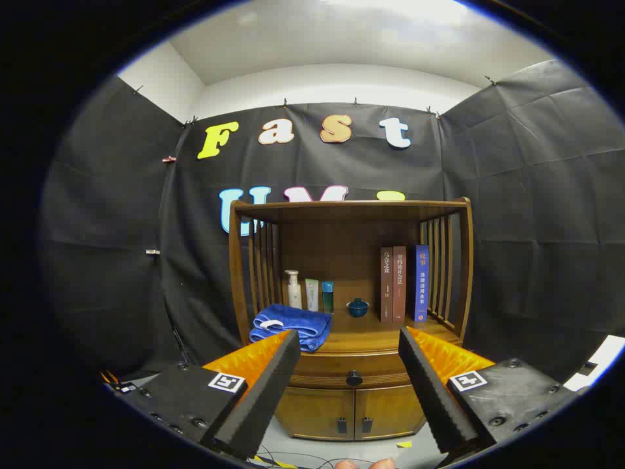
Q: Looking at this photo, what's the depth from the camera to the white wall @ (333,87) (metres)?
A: 1.306 m
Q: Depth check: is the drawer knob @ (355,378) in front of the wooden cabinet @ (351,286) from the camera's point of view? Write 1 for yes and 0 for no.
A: 1
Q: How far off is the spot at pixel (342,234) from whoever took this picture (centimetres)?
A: 76.5 cm
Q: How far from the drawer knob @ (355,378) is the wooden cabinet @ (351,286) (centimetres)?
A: 42.3 cm
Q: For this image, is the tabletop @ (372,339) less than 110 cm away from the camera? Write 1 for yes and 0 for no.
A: 1
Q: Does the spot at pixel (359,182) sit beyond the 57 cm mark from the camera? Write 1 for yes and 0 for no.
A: 1
